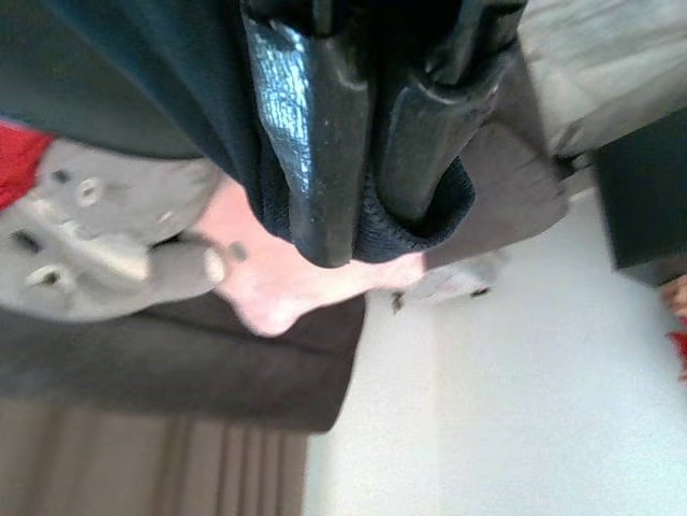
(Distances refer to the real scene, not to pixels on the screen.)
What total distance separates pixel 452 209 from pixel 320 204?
0.027m

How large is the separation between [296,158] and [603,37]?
43.60 inches

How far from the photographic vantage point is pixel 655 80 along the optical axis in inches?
37.71

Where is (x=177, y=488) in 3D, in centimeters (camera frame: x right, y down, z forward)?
(-38.9, 52.5, 98.3)

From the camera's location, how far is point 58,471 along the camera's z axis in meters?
0.864

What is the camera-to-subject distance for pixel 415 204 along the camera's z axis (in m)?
0.071

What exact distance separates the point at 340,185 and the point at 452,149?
0.059ft

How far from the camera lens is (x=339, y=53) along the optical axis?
6.6 cm

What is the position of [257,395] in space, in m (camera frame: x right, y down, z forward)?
(-0.192, 0.289, 0.934)

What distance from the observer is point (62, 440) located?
0.869 meters

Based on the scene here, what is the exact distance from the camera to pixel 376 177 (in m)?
0.068

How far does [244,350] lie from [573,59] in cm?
97.2

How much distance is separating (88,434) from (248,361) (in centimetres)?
36.9

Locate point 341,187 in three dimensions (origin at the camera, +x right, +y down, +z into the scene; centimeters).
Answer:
(0.0, -1.2, 6.7)

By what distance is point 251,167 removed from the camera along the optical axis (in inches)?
3.50

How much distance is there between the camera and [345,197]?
0.069 m

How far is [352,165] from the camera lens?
0.065 m
